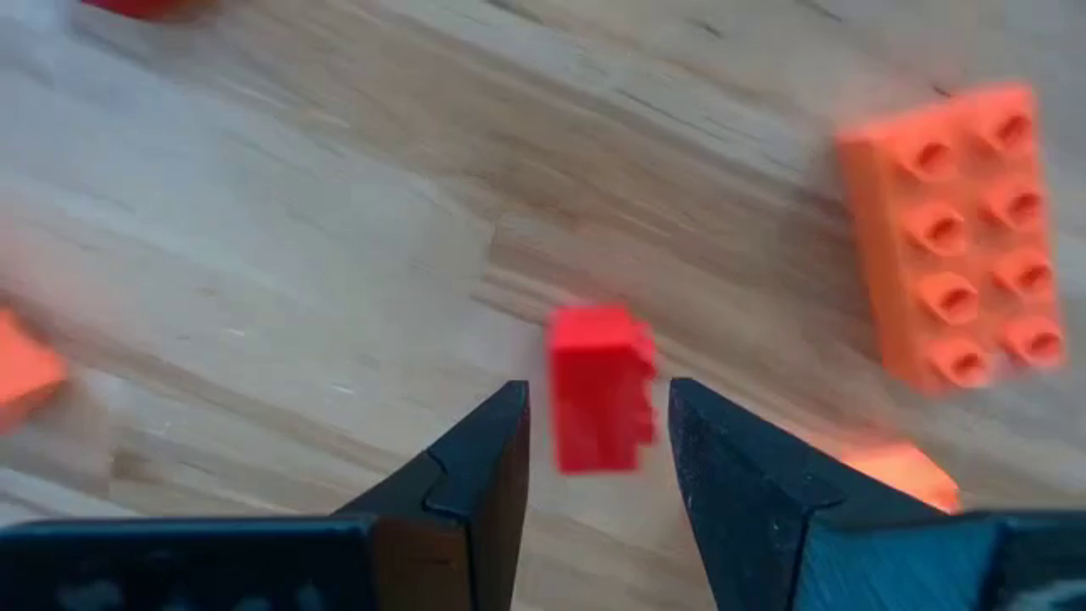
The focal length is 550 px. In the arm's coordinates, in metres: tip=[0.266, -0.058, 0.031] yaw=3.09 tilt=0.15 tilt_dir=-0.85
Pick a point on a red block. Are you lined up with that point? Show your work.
Red block: at (601, 341)
Where the gripper would land: (608, 387)
Offset right in the image ~ -0.002 m
Offset up in the image ~ 0.010 m
Image right, in the arm's axes = (cos(yaw), sin(yaw)) = (cos(3.09), sin(3.09)) = (-0.999, 0.052)
Image up, in the arm's axes = (-sin(yaw), cos(yaw)) = (-0.052, -0.999)
Move = offset right * image right + offset up * image up = -0.002 * (-0.999, 0.052) + 0.010 * (-0.052, -0.999) = (0.001, -0.010) m
New position = tip + move = (0.266, -0.058) + (0.001, -0.010) = (0.267, -0.068) m
Length of the move = sqrt(0.001**2 + (-0.010)**2) = 0.010 m
Lined up (within 0.02 m)? 0.010 < 0.02, so yes
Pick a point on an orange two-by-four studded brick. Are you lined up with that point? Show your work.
Orange two-by-four studded brick: at (940, 163)
Where the gripper would land: (608, 387)
Offset right in the image ~ 0.069 m
Offset up in the image ~ 0.047 m
Image right, in the arm's axes = (cos(yaw), sin(yaw)) = (cos(3.09), sin(3.09)) = (-0.999, 0.052)
Image up, in the arm's axes = (-sin(yaw), cos(yaw)) = (-0.052, -0.999)
Move = offset right * image right + offset up * image up = 0.069 * (-0.999, 0.052) + 0.047 * (-0.052, -0.999) = (-0.071, -0.043) m
New position = tip + move = (0.266, -0.058) + (-0.071, -0.043) = (0.195, -0.101) m
Length of the move = sqrt((-0.071)**2 + (-0.043)**2) = 0.083 m
Lined up (within 0.02 m)? 0.083 >= 0.02, so no
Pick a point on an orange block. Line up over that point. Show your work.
Orange block: at (31, 365)
Where the gripper would land: (608, 387)
Offset right in the image ~ -0.163 m
Offset up in the image ~ -0.009 m (measured parallel to the ground, though from here the point appears above the landing spot)
Image right, in the arm's axes = (cos(yaw), sin(yaw)) = (cos(3.09), sin(3.09)) = (-0.999, 0.052)
Image up, in the arm's axes = (-sin(yaw), cos(yaw)) = (-0.052, -0.999)
Move = offset right * image right + offset up * image up = -0.163 * (-0.999, 0.052) + (-0.009) * (-0.052, -0.999) = (0.163, 0.001) m
New position = tip + move = (0.266, -0.058) + (0.163, 0.001) = (0.429, -0.057) m
Length of the move = sqrt(0.163**2 + 0.001**2) = 0.163 m
Lined up before moving (within 0.02 m)? 0.163 >= 0.02, so no
